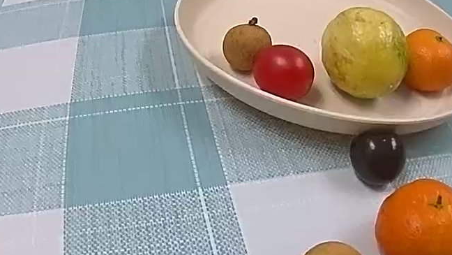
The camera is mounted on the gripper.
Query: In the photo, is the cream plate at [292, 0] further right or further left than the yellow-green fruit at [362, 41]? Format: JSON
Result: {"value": "left"}
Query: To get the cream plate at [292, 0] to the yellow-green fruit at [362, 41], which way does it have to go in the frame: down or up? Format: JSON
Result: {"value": "down"}
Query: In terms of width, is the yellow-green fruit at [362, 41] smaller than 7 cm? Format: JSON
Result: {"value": true}
